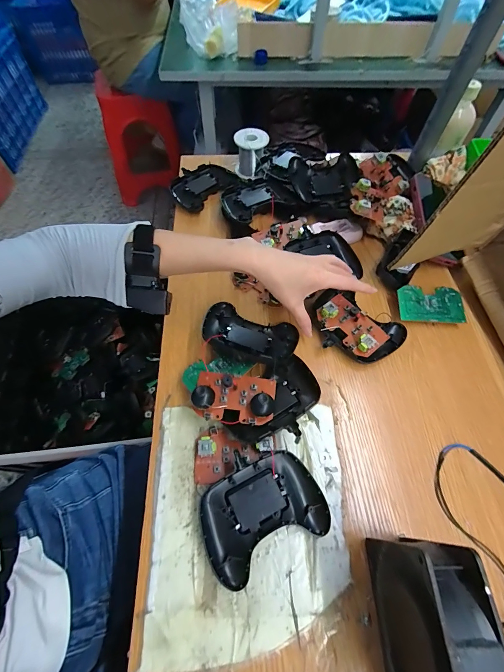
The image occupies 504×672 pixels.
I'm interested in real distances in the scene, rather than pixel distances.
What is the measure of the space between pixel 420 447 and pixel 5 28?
8.364 ft

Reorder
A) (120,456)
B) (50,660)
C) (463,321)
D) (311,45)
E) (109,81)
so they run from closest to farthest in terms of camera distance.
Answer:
1. (50,660)
2. (463,321)
3. (120,456)
4. (311,45)
5. (109,81)

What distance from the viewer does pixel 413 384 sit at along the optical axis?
392 millimetres

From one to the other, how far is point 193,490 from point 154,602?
0.313 ft

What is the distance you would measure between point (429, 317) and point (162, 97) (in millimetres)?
1363

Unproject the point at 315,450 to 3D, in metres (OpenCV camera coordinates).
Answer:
(0.073, 0.131, 0.347)

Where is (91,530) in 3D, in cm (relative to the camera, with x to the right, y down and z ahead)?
(-20.4, 24.7, 38.5)

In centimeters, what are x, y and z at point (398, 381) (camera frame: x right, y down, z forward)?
(19.0, 5.8, 39.3)

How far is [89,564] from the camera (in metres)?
0.359

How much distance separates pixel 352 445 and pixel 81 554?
34.1 cm

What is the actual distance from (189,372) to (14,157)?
7.105 feet

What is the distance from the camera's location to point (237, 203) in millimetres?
512

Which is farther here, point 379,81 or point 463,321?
point 379,81

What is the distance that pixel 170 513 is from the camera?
0.316m

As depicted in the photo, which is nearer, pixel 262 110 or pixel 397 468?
pixel 397 468

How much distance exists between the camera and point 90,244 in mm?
310

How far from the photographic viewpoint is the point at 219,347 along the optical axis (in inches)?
14.14

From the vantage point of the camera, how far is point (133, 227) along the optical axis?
32.9 centimetres

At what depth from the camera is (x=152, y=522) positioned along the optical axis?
1.025 feet

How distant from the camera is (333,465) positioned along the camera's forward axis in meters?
0.342

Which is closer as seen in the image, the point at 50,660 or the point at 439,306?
the point at 50,660

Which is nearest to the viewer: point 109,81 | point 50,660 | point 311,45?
point 50,660

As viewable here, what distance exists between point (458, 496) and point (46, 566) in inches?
17.43
